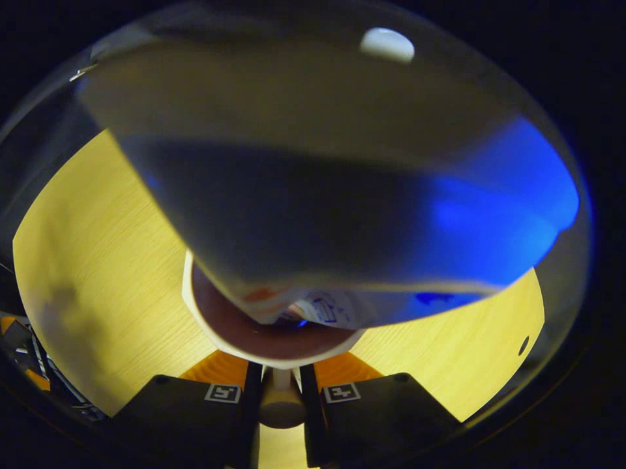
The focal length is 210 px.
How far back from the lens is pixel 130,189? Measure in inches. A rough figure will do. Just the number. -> 7
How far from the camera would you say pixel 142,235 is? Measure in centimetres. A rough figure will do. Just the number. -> 16
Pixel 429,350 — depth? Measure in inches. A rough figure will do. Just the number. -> 6
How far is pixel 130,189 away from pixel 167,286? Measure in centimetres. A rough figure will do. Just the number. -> 14
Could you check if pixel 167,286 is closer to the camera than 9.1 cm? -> No
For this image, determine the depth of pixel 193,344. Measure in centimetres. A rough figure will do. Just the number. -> 13
